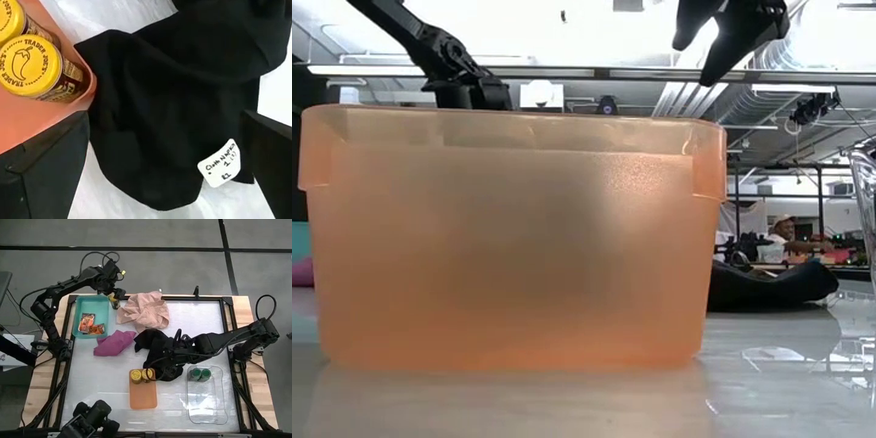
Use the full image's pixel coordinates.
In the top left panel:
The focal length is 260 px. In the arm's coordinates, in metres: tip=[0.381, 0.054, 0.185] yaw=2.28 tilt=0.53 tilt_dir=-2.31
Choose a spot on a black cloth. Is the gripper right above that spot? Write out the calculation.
Black cloth: at (201, 69)
Where the gripper would land: (162, 121)
Offset right in the image ≈ 0.040 m
Offset up in the image ≈ 0.051 m
Image right, in the arm's axes = (cos(yaw), sin(yaw)) = (cos(2.28), sin(2.28)) = (-0.651, 0.759)
Image up, in the arm's axes = (-sin(yaw), cos(yaw)) = (-0.759, -0.651)
Move = offset right × image right + offset up × image up = 0.040 × (-0.651, 0.759) + 0.051 × (-0.759, -0.651) = (-0.065, -0.003) m
New position = tip + move = (0.381, 0.054) + (-0.065, -0.003) = (0.316, 0.051) m
Length of the move = √((-0.065)² + (-0.003)²) = 0.065 m
Lined up (within 0.02 m)? 0.065 ≥ 0.02, so no
